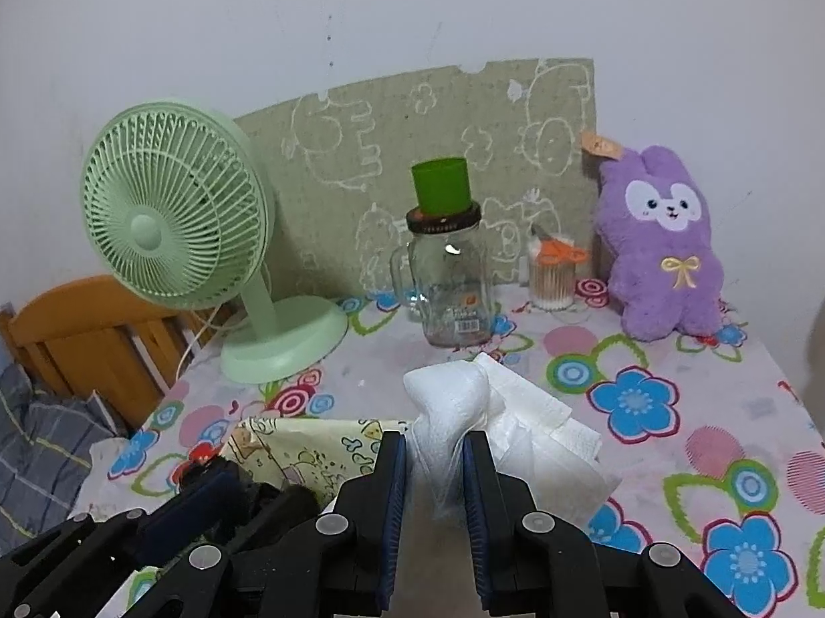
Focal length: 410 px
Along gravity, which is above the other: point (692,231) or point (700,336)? Point (692,231)
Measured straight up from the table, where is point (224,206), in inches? 7.9 inches
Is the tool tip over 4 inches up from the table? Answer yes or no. Yes
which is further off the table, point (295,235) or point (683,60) Point (683,60)
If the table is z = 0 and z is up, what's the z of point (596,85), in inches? 9.7 inches
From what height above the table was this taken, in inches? 9.8 inches
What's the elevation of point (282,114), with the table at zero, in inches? 10.5 inches
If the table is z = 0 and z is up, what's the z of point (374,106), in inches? 9.7 inches
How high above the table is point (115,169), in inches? 10.7 inches
